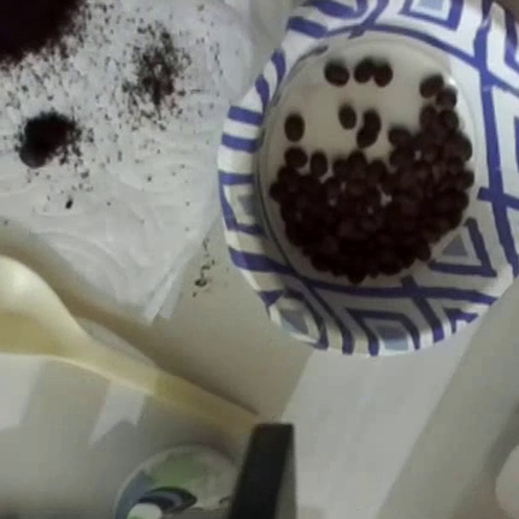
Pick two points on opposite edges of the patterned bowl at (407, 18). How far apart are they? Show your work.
Real size ≈ 14.7 cm
Edge pixels: (286, 328), (496, 4)
Apparent size = √((496 − 286)² + (328 − 4)²) = 386 px
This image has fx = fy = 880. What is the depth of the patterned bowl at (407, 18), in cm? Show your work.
Distance = focal length × real size / apparent size = 880 × 14.7 / 386 = 33.5 cm
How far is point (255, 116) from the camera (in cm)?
31.9
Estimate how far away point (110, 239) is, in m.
0.346
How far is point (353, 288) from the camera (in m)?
0.387
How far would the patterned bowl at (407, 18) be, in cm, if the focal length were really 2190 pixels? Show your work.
Distance = focal length × real size / apparent size = 2190 × 14.7 / 386 = 83.4 cm
